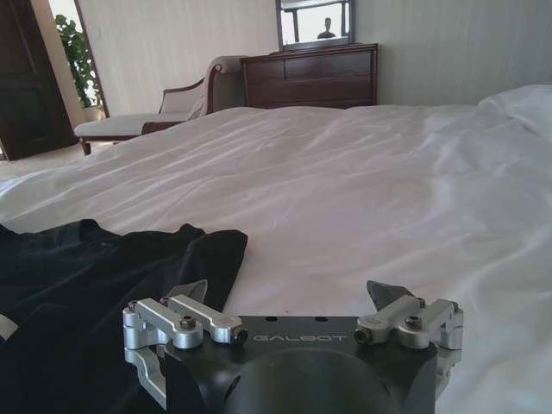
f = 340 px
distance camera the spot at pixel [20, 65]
4.01 m
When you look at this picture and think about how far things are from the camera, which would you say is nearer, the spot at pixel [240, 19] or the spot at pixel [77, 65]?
the spot at pixel [240, 19]
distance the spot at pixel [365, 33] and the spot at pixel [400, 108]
2.08 m
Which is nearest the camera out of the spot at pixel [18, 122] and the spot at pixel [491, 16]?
the spot at pixel [491, 16]
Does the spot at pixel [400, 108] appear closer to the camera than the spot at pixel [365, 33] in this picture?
yes
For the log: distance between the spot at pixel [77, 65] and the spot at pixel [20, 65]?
0.93 m
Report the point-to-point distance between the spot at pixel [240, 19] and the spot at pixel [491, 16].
2.16 m
